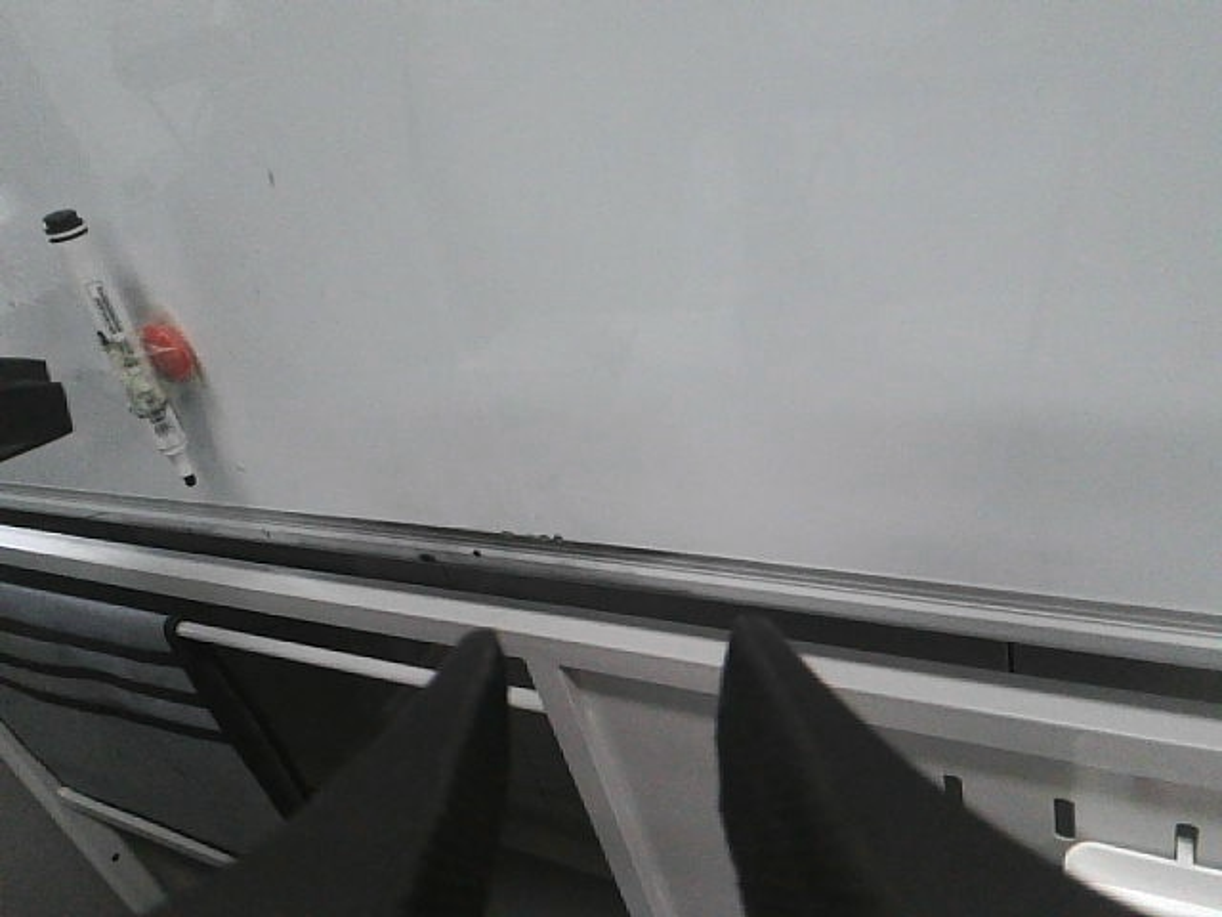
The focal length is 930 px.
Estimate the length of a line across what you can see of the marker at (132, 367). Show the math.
Real span ≈ 14.9 cm
Endpoints: (57, 212), (189, 486)
Apparent span = sqrt((189 - 57)^2 + (486 - 212)^2) = 304 px
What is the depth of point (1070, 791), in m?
0.355
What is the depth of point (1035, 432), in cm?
26.9
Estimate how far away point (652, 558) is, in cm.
36.9
